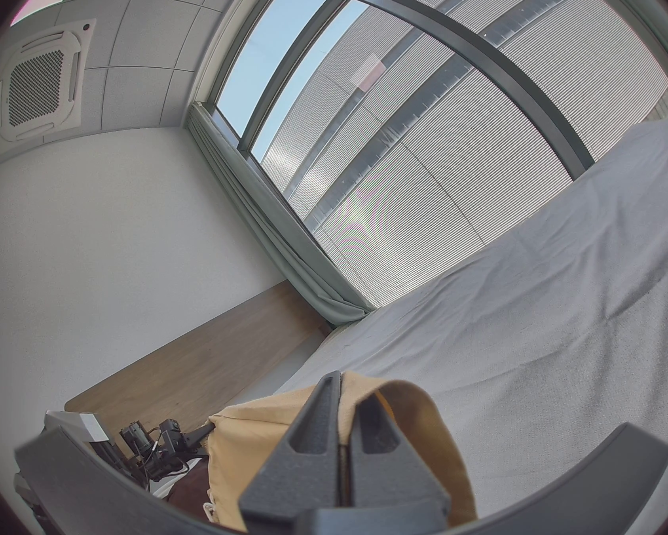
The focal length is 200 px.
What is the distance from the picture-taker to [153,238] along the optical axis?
0.983 m

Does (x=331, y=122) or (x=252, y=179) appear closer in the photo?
(x=331, y=122)

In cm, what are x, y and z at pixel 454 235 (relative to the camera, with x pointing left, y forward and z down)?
(-57.8, 88.6, -15.4)

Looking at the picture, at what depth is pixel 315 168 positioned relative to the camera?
1219mm

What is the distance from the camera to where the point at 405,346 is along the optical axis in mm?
510

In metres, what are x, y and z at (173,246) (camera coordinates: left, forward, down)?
(0.966, 1.047, -0.125)

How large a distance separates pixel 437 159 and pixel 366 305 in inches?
33.98

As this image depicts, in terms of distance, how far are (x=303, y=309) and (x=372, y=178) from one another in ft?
2.969

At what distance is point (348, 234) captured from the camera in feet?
3.935

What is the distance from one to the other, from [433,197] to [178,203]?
5.217 feet

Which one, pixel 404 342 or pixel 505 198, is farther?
pixel 505 198

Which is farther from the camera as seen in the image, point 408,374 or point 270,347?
point 270,347

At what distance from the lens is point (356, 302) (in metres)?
1.207

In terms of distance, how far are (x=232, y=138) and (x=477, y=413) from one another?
2.112 m

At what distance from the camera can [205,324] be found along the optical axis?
93.6 centimetres

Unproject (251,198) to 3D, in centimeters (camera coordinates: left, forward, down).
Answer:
(57.1, 132.3, -47.2)

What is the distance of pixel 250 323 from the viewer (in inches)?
42.61

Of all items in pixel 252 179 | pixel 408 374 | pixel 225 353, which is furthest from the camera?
pixel 252 179

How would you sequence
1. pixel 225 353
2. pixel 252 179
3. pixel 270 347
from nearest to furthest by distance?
pixel 225 353
pixel 270 347
pixel 252 179

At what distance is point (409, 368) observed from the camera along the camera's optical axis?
40.8cm

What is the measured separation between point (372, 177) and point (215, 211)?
111.9cm

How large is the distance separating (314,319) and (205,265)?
2.510ft

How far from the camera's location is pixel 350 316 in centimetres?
117.3
